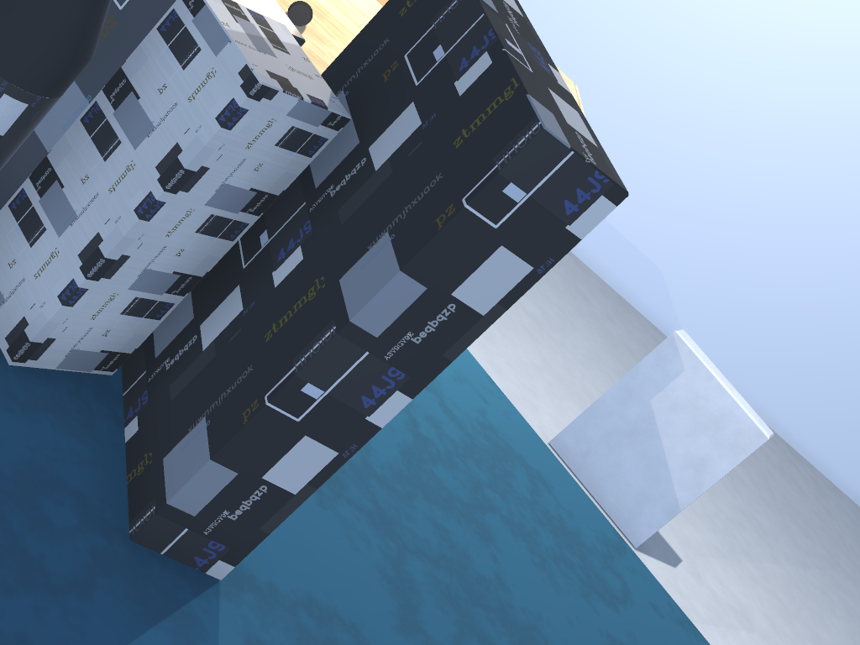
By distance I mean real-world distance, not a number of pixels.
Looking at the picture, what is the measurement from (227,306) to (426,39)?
0.536 feet

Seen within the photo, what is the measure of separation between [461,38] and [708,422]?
220.4 cm

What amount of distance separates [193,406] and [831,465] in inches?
158.75

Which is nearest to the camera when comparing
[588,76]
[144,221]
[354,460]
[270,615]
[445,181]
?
[445,181]

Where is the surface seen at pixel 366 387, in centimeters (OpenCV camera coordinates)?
(-2.8, 2.9, 62.5)

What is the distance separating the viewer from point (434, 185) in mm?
600

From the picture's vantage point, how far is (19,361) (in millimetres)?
683

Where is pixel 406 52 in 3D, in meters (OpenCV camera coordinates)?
(-0.011, -0.131, 0.678)

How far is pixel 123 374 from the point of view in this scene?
746 millimetres

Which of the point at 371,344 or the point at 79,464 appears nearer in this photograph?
the point at 371,344

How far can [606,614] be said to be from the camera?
982 millimetres

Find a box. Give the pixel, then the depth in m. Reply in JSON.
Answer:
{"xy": [360, 275], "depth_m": 0.611}

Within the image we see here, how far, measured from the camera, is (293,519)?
771 millimetres

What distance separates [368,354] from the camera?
61.3 cm

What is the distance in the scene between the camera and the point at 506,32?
64.2 centimetres

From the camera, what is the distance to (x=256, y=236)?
70.5 centimetres

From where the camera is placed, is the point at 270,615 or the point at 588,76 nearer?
the point at 270,615

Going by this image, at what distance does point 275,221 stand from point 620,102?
10.881 feet
